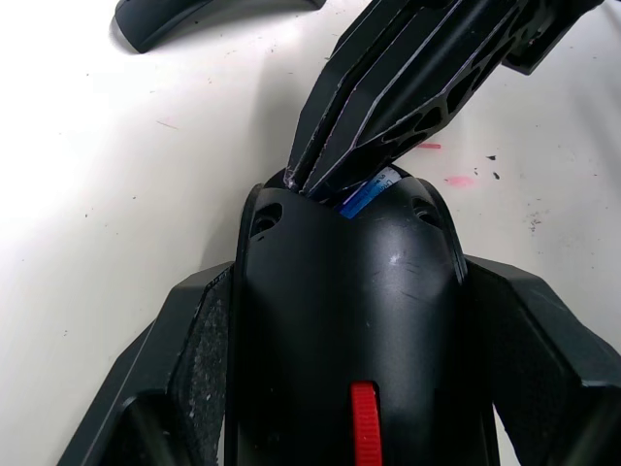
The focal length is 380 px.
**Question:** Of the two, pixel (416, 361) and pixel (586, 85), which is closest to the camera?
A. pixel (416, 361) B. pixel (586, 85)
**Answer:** A

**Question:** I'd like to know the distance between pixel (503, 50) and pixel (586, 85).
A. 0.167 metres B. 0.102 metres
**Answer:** B

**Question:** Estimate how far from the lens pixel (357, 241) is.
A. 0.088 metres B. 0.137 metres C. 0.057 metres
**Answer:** A

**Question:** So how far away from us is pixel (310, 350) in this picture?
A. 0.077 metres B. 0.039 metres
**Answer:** A

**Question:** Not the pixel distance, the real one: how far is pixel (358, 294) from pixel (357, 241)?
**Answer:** 0.013 metres

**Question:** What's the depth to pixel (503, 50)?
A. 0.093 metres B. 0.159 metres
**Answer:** A

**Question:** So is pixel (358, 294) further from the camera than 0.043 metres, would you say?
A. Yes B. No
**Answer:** A

